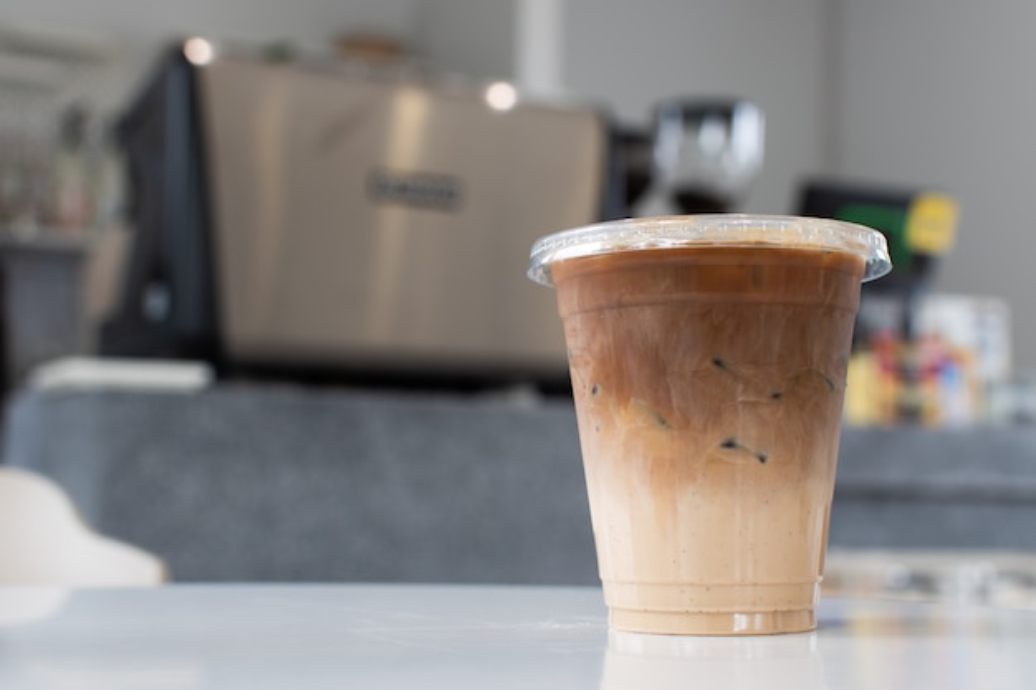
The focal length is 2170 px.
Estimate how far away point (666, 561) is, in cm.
59.5
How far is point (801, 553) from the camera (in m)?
0.604
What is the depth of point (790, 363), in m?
0.601
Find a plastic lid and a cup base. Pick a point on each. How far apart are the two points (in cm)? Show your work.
Plastic lid: pixel (710, 237), depth: about 59.2 cm
Cup base: pixel (712, 622), depth: about 58.9 cm
Offset across the image: about 10.5 cm
Depth offset = 59.2 - 58.9 = 0.3 cm
Total distance = sqrt(offset across the image^2 + depth offset^2) = sqrt(10.5^2 + 0.3^2) = 10.5 cm
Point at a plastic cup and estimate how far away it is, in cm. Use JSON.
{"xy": [710, 407], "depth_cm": 59.4}
